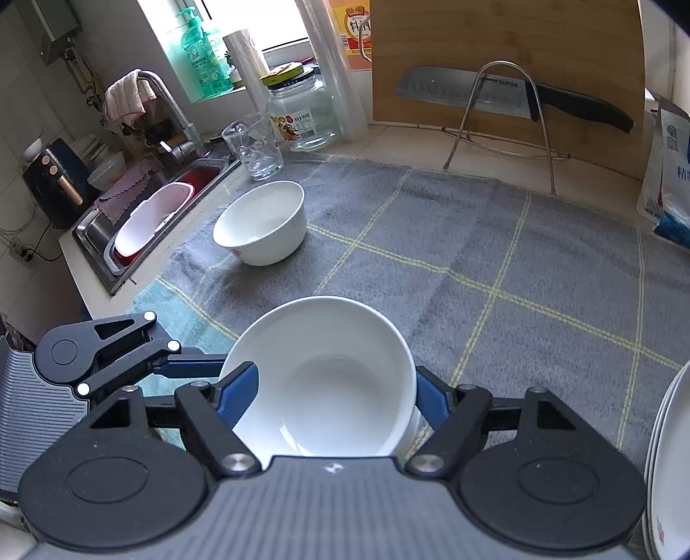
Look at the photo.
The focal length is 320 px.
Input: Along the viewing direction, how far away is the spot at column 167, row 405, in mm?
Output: 81 mm.
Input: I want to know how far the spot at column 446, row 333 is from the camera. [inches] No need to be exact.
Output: 10 in.
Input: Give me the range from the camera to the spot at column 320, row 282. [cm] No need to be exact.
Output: 33 cm.
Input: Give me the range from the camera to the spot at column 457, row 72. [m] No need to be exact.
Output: 0.30 m.
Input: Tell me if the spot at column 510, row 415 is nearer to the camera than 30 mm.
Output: No.
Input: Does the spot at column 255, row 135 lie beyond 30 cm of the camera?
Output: Yes.
